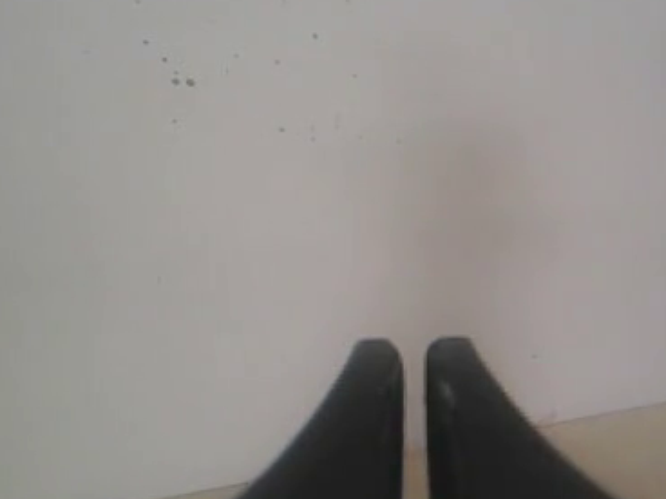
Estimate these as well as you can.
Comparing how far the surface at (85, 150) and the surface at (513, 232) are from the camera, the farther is the surface at (513, 232).
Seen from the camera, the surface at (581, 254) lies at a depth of 692 millimeters.
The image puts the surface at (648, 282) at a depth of 719 millimeters.
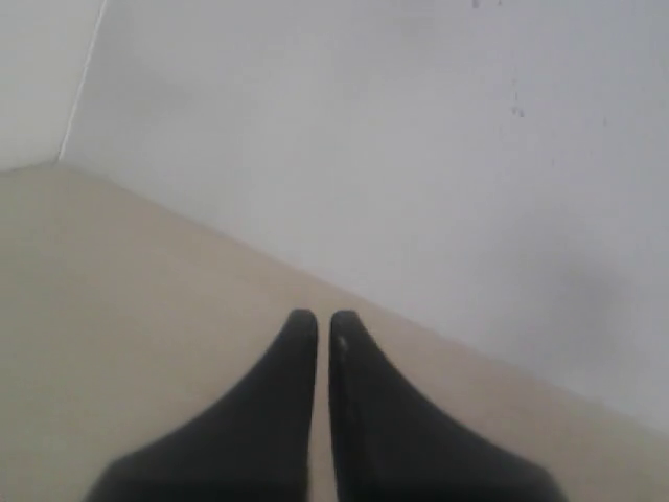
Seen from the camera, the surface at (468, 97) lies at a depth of 569 millimeters.
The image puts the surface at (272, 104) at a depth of 596 millimeters.
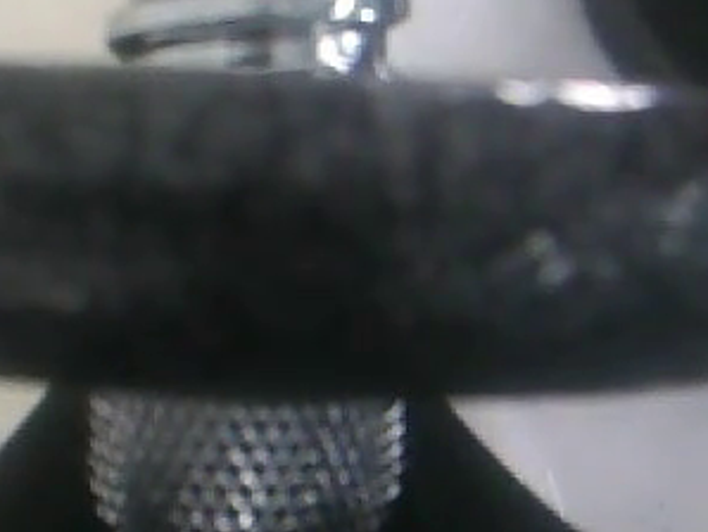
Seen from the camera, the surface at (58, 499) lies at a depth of 84 millimeters.
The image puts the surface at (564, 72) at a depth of 237 millimeters.
